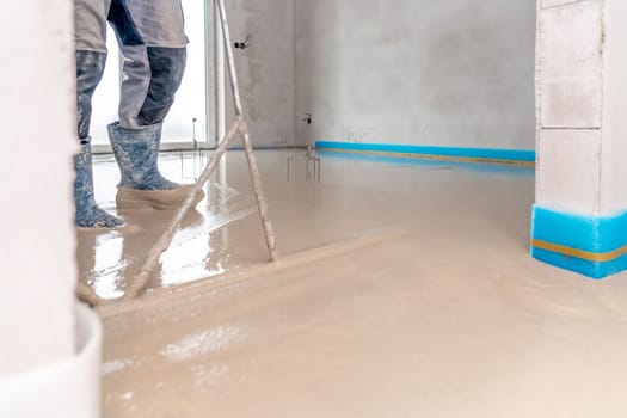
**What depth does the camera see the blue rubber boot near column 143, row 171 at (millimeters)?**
The camera is 3561 millimeters from the blue rubber boot near column 143, row 171.

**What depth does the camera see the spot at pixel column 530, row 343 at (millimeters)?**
The camera is 2469 millimeters from the spot at pixel column 530, row 343.

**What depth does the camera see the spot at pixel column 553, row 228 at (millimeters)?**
The camera is 2870 millimeters from the spot at pixel column 553, row 228.

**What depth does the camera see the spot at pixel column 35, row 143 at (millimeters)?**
The camera is 2051 millimeters from the spot at pixel column 35, row 143.

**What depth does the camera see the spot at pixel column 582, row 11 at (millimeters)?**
The camera is 2783 millimeters from the spot at pixel column 582, row 11.

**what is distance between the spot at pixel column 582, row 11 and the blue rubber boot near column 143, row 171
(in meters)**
Estimated: 1.860 meters.

